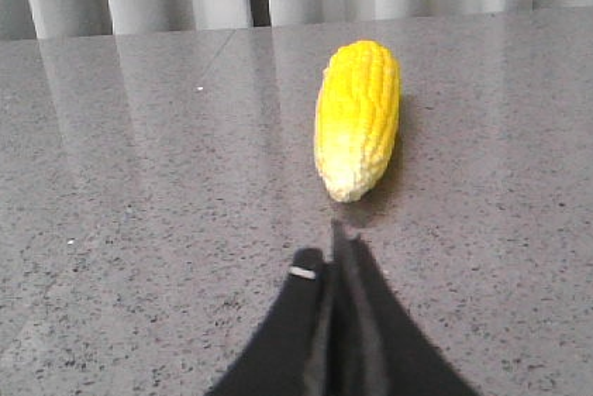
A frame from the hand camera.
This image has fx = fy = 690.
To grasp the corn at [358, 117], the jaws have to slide right.
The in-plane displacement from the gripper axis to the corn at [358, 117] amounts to 0.6 in right and 2.5 in down.
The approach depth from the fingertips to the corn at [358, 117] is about 9.6 in.
